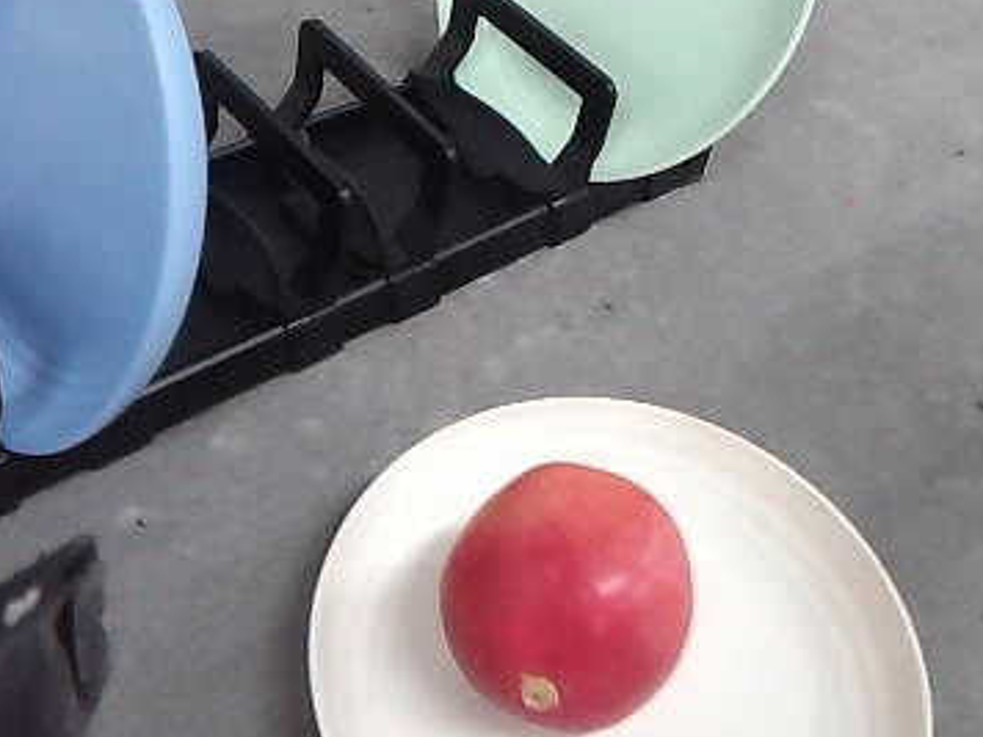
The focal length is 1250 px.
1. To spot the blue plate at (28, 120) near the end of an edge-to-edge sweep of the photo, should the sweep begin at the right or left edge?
right
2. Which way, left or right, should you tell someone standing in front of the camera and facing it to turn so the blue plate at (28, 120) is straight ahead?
right
